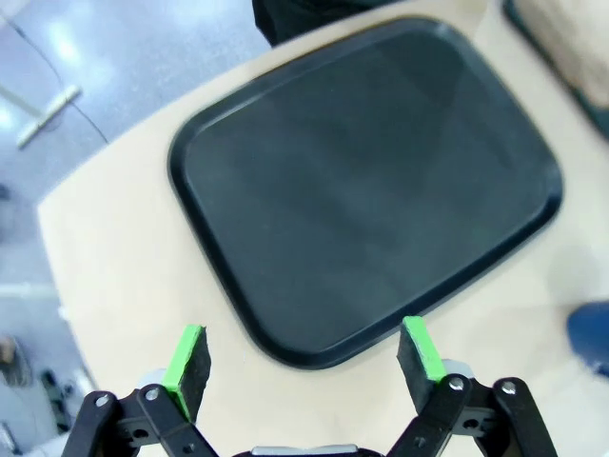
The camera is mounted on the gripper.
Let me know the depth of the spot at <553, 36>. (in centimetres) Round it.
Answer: Maybe 29 cm.
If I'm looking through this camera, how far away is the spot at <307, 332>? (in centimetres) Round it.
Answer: Looks like 28 cm.
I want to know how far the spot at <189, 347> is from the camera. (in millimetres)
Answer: 116 mm.
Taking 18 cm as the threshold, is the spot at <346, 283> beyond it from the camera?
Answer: yes
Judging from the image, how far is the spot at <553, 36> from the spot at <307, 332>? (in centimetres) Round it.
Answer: Roughly 45 cm in a straight line.
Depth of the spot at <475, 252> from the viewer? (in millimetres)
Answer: It's about 280 mm away.
